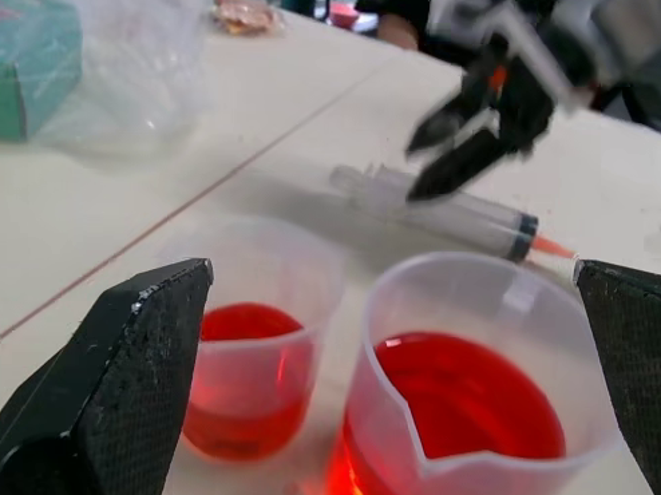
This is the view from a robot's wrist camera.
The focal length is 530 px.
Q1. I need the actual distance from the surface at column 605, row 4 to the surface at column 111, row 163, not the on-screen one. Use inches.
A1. 13.2

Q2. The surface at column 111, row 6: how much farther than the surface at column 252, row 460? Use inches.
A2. 8.8

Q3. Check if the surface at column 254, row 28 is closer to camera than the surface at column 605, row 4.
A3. No

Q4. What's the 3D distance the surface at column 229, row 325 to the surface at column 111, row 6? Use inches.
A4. 14.2

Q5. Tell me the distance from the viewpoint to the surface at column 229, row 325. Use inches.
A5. 9.5

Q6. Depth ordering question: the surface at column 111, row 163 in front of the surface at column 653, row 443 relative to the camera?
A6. No

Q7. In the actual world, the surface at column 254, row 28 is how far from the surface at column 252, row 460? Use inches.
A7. 22.2

